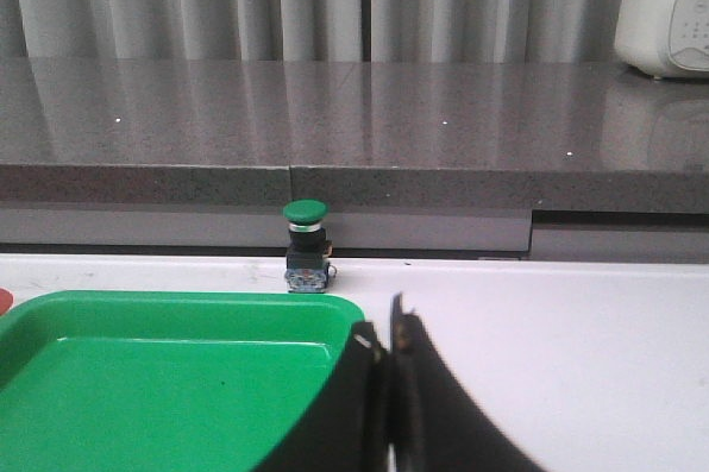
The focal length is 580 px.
<question>In the gripper's own coordinates, how far up or down is the green tray at (167, 372) from its approach axis (cm)? Use signs: + is down.</question>
<answer>18.0</answer>
<question>Which way is the green tray at (167, 372), left or right of the gripper jaws?</question>
<answer>left</answer>
<question>Estimate the camera's range to the green tray at (167, 372). Give it in cm.</question>
<answer>40.6</answer>
<question>Operator question: is the green button at (306, 245) to the gripper's left in this view?</question>
<answer>Yes.</answer>
<question>Tell me how much farther the gripper must advance to line up with the green button at (306, 245). Give it in cm.</question>
<answer>35.2</answer>
